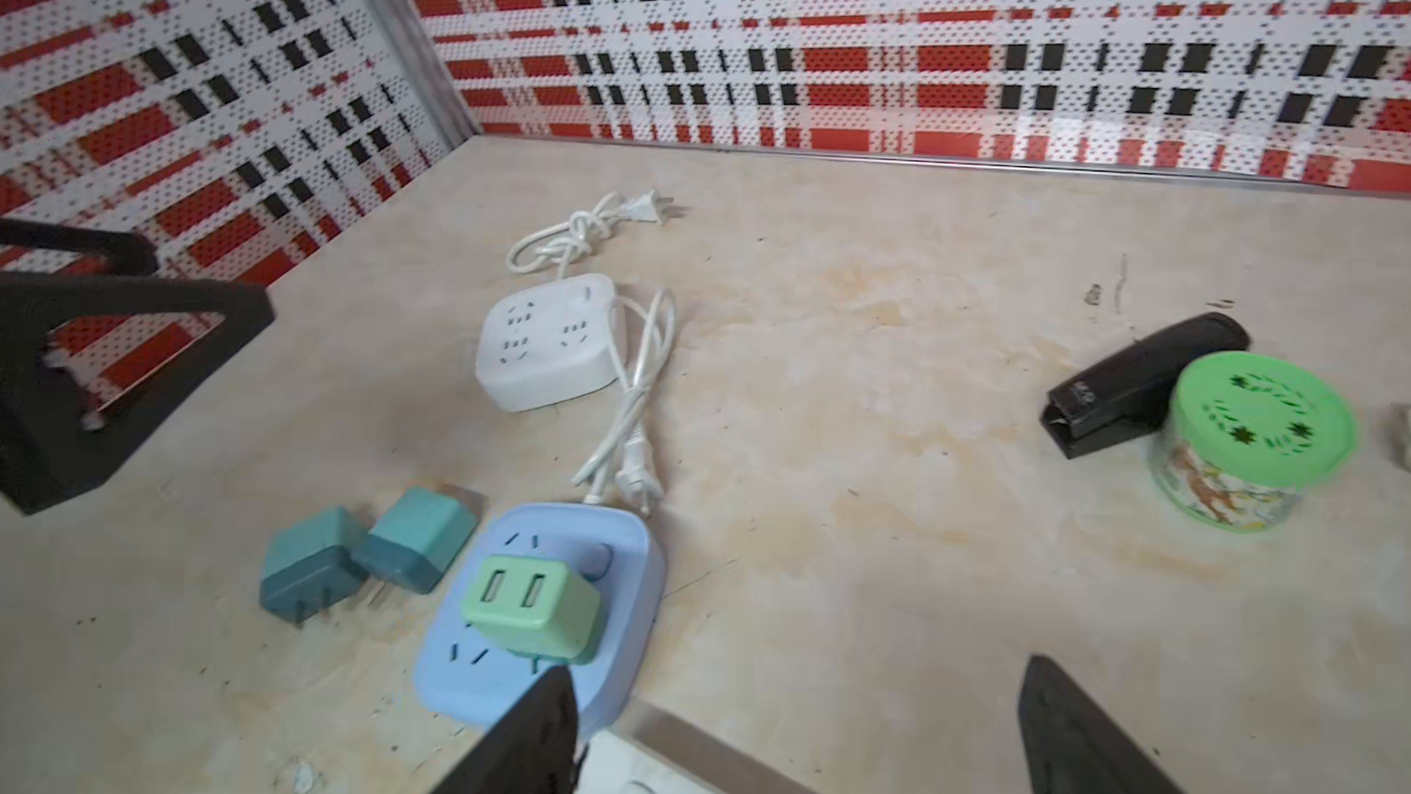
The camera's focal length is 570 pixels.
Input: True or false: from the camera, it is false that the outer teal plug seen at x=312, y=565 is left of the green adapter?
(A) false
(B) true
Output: A
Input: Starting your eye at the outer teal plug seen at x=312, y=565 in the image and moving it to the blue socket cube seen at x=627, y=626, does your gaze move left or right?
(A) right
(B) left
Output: A
